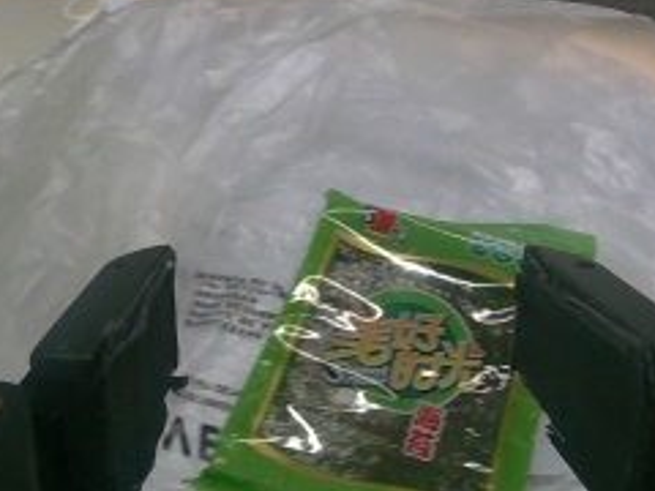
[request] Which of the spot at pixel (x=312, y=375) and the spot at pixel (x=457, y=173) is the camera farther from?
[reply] The spot at pixel (x=457, y=173)
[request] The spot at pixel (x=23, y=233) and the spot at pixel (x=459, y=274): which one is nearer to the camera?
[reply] The spot at pixel (x=23, y=233)
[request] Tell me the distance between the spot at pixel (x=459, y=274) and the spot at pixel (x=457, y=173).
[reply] About 0.066 meters
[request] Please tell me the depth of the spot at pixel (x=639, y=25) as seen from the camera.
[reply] About 0.240 meters
